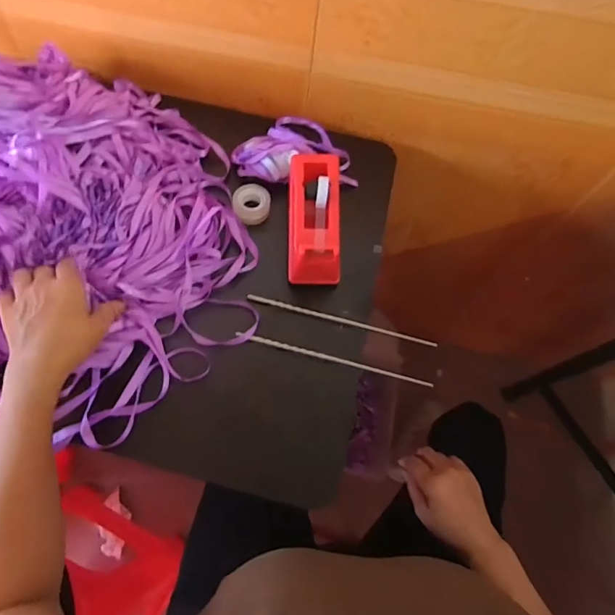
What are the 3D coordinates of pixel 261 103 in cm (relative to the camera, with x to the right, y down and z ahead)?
(-7.2, -30.9, 62.4)

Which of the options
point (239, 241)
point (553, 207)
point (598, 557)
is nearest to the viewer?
point (239, 241)

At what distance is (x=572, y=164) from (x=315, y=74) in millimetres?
406

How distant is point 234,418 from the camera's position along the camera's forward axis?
0.466 m

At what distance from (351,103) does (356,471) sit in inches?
35.08

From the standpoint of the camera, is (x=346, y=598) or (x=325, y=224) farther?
(x=325, y=224)

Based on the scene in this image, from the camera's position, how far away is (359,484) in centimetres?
112.0

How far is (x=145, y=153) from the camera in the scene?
1.674 ft

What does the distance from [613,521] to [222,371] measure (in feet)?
4.301

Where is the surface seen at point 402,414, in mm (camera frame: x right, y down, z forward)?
(242, 276, 1125)

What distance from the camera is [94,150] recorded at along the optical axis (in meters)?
0.477

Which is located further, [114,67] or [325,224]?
[114,67]

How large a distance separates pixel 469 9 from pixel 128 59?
1.543 feet

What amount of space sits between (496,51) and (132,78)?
1.693ft

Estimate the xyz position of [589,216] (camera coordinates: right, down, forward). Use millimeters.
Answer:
(455, -150, 714)

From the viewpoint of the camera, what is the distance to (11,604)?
0.330 metres

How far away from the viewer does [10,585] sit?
330 mm

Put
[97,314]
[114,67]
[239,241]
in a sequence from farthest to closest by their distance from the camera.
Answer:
1. [114,67]
2. [239,241]
3. [97,314]

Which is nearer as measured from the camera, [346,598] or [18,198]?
[346,598]

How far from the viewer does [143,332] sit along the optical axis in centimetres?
44.6

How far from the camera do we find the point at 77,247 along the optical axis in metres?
0.457

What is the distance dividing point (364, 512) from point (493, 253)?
2.562ft

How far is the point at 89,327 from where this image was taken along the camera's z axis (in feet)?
1.264
